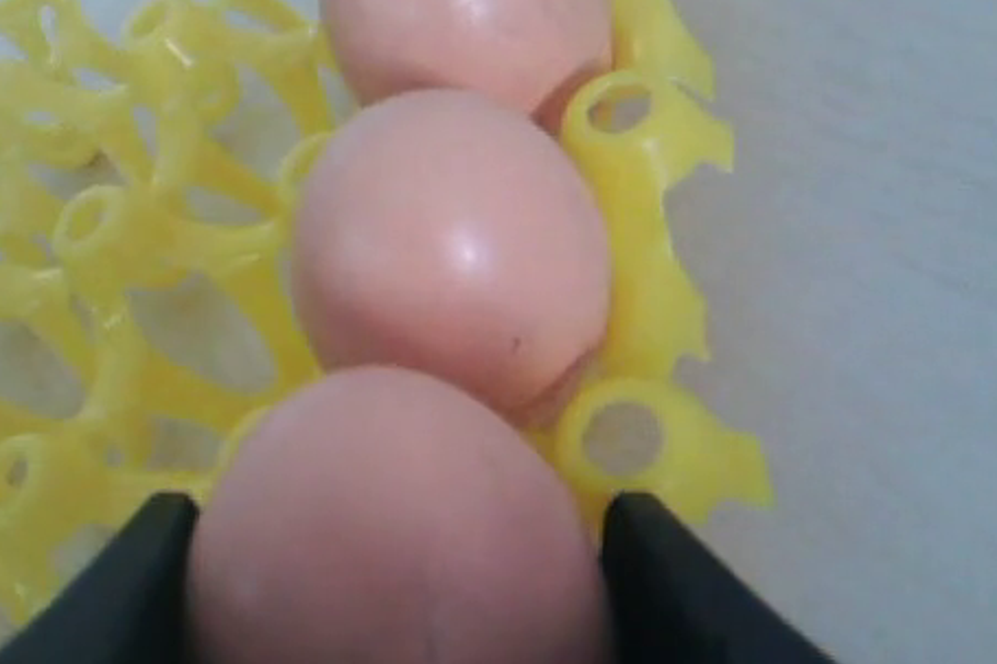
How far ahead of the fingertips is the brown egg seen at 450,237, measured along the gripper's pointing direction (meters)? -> 0.023 meters.
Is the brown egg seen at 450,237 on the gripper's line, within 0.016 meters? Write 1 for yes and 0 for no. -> 0
